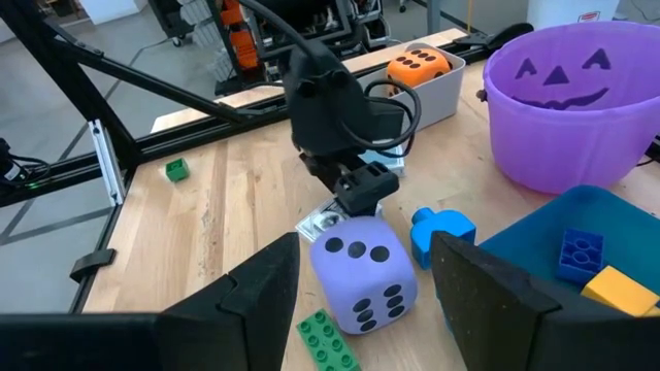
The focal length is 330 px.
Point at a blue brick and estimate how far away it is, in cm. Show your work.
Position in the image: (581, 264)
Opposite edges: (577, 283), (587, 232)
Apparent span = √((587 − 577)² + (283 − 232)²) = 52 px
Real span ≈ 5.1 cm
Depth = focal length × real span / apparent span = 330 × 5.1 / 52 = 32.4 cm
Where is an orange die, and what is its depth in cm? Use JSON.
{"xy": [420, 65], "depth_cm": 50.7}
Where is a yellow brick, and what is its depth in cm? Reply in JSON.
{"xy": [611, 289], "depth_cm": 26.9}
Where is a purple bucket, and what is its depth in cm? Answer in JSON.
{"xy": [571, 77], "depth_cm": 41.7}
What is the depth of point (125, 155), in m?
0.61
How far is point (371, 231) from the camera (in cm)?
30.6
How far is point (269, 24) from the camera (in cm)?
28.5
